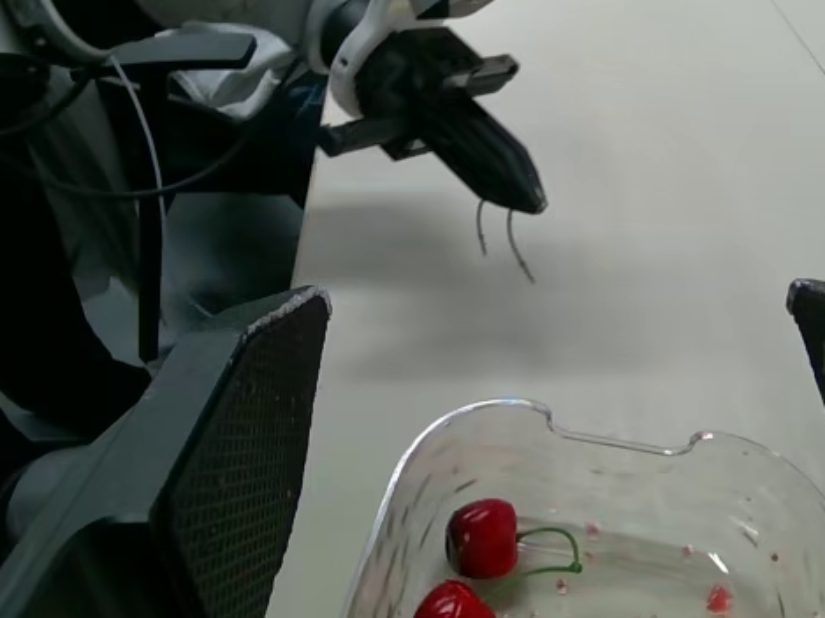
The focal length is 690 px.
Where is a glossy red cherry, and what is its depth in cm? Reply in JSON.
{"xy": [482, 551], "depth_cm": 26.8}
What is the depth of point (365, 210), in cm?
43.3
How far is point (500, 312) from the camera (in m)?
0.38
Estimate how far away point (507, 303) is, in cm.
38.0
